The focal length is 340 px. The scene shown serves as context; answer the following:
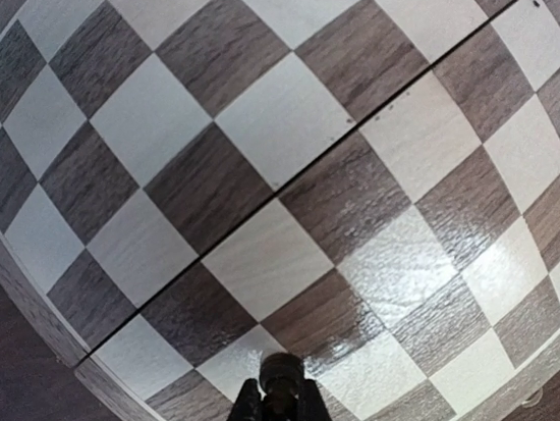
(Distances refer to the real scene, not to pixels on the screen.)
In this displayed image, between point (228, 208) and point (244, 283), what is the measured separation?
0.079 ft

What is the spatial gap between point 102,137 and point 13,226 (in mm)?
55

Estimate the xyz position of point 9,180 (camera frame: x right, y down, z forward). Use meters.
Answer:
(-0.102, -0.012, 0.102)

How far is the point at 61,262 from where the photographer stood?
0.346 ft

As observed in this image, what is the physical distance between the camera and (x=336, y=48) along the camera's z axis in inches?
3.62

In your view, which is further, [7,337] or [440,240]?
[7,337]

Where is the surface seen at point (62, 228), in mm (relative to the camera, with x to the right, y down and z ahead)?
(-76, 6, 104)

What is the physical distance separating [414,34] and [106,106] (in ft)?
0.324

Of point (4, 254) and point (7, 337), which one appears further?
point (7, 337)

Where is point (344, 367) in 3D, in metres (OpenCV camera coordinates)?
(0.023, 0.054, 0.109)

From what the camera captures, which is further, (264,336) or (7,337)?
(7,337)

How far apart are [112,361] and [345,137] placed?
0.115 metres

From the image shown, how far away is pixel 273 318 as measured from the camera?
0.106 m

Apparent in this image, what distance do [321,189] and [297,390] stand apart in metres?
0.060

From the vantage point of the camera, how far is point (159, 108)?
3.79 inches

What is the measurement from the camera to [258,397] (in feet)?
0.265

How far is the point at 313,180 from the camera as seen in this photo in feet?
0.323

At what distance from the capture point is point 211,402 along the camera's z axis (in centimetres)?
11.3

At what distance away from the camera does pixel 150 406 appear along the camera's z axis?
11.4 centimetres

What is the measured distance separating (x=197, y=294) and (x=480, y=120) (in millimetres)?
106

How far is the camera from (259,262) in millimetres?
103
